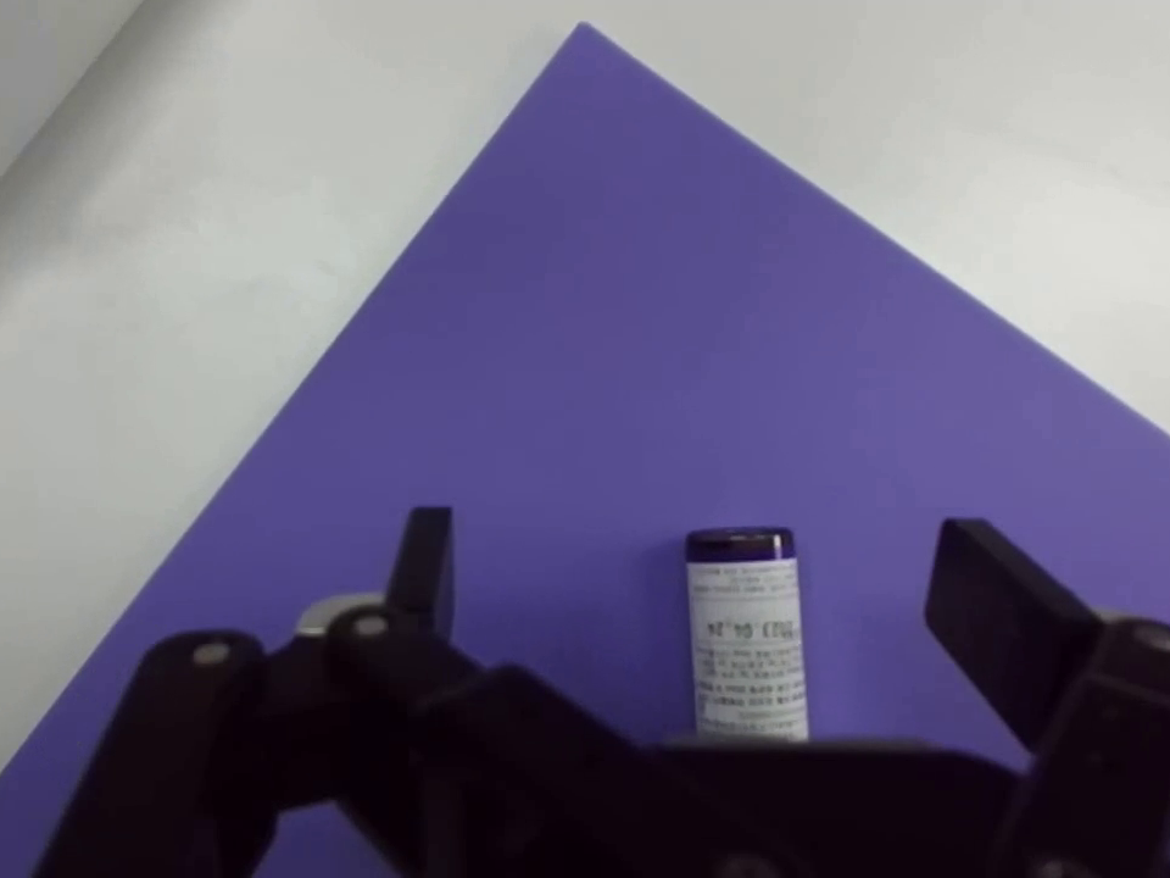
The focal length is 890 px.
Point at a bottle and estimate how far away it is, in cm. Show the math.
Pixel: (748, 645)
Opposite edges: (690, 639), (802, 631)
Apparent size = sqrt((802 - 690)^2 + (639 - 631)^2) = 112 px
Actual size: about 2.4 cm
Depth = focal length * actual size / apparent size = 890 * 2.4 / 112 = 19.1 cm
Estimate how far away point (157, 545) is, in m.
0.218
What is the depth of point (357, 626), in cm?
11.4
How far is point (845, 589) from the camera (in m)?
0.212
